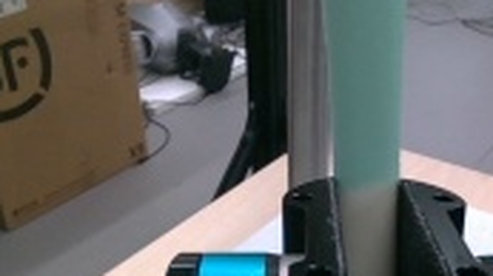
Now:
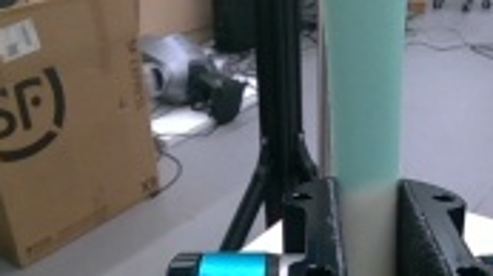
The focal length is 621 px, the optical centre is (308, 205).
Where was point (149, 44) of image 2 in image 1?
[138, 11]
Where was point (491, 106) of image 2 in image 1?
[481, 80]
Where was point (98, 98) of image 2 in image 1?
[85, 61]
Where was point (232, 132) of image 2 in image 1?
[221, 101]
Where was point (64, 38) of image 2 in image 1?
out of view
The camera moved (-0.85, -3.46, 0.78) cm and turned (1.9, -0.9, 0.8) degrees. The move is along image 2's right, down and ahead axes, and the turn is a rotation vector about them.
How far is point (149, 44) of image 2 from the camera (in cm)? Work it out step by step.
Same point in image 1: (138, 11)
Lens distortion: small
Corrected for the turn = (138, 11) rotated by (-1.9, 0.9, -0.8) degrees = (148, 36)
Parallax in y = 36 − 44 = -8 px, too small to triangulate
Estimated depth ≈ 253.6 cm
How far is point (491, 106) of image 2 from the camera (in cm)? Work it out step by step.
Same point in image 1: (481, 80)
Lens distortion: small
Corrected for the turn = (481, 80) rotated by (-1.9, 0.9, -0.8) degrees = (489, 98)
Parallax in y = 98 − 106 = -8 px, too small to triangulate
Estimated depth ≈ 266.9 cm
